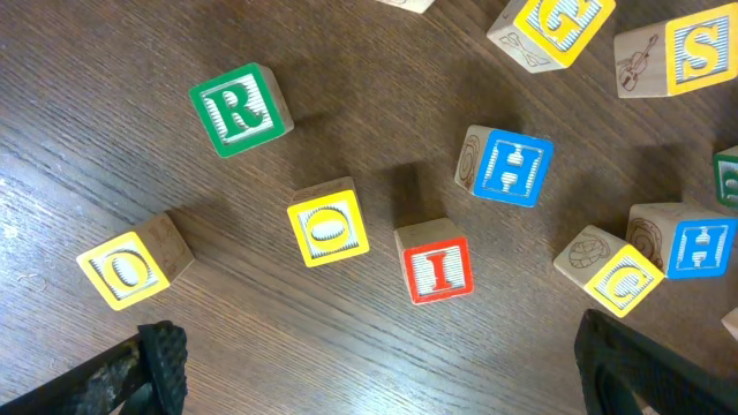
Q: how far in front of the tool tip is the yellow-faced wooden cube at pixel (x=324, y=211), along the approach
Use inches. Number only.
A: 3.0
Q: Give the horizontal offset in the image from the fingertips to the yellow-faced wooden cube at pixel (x=324, y=211). Use inches. Number only. Positive means left.
A: 0.7
